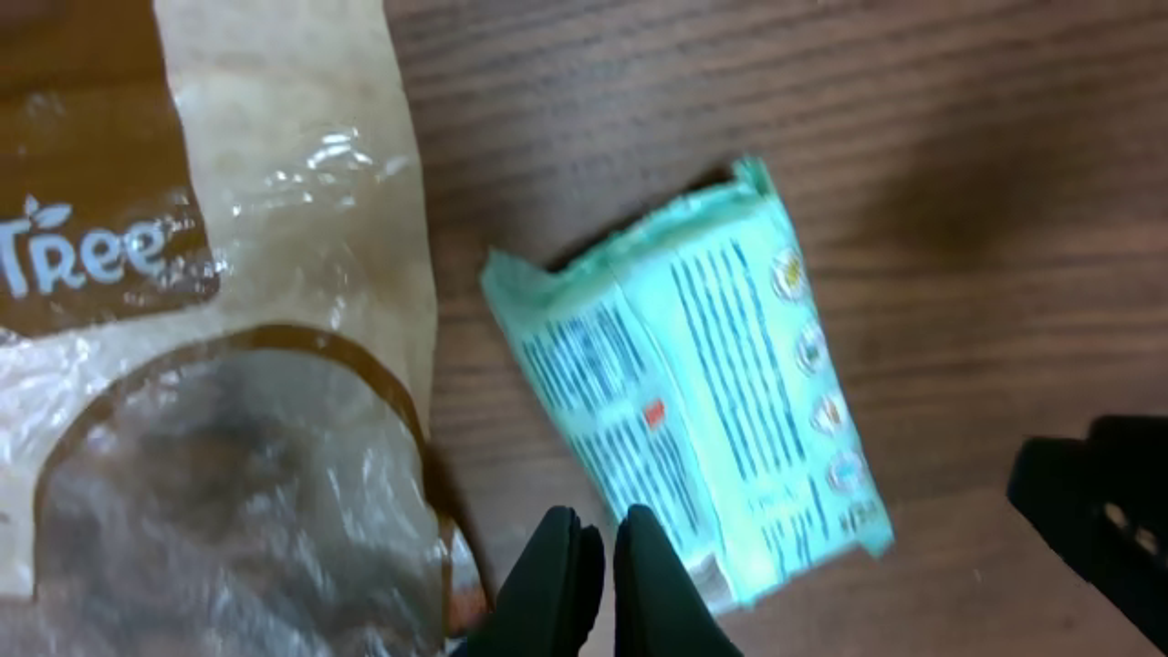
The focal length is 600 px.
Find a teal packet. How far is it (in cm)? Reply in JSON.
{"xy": [703, 395], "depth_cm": 14.4}
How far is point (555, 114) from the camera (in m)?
0.149
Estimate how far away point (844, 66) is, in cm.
15.8
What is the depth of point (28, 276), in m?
0.111
